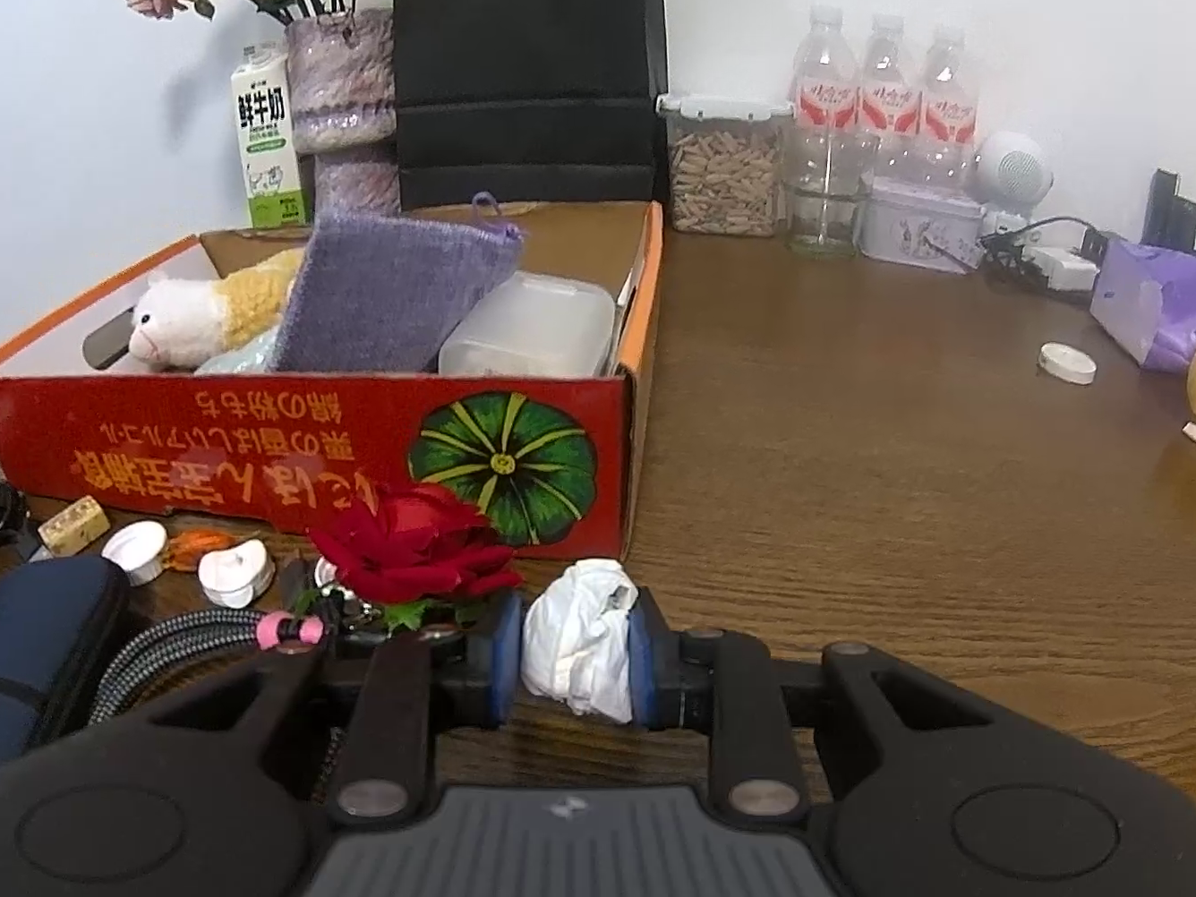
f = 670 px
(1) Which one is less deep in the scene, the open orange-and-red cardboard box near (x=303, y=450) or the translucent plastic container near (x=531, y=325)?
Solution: The open orange-and-red cardboard box
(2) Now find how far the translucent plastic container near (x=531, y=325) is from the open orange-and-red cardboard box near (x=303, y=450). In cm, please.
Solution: Roughly 12.3 centimetres
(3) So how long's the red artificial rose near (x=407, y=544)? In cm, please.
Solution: Roughly 5.3 centimetres
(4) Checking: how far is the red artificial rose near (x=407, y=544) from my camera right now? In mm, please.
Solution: Roughly 175 millimetres
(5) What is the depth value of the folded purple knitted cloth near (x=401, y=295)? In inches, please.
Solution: Roughly 8.9 inches
